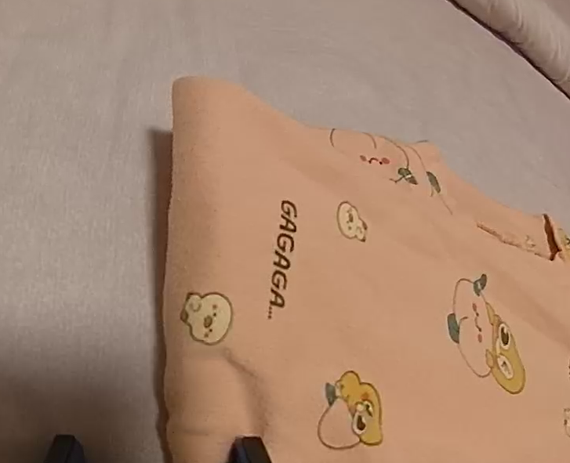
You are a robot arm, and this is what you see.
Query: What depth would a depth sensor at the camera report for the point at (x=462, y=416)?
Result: 15.1 centimetres
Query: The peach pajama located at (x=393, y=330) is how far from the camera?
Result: 14.9 centimetres
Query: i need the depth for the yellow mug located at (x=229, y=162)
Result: I don't see a yellow mug.
